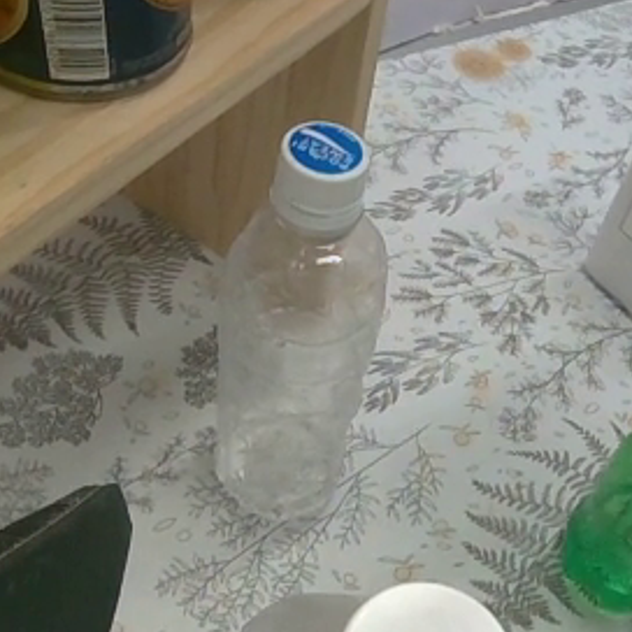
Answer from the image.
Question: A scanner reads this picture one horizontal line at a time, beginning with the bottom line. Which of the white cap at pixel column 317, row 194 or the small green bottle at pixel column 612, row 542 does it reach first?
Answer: the small green bottle

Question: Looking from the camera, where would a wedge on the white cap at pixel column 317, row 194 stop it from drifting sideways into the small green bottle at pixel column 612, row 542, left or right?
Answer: right

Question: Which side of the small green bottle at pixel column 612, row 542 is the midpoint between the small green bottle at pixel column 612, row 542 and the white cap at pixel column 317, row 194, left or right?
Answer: left

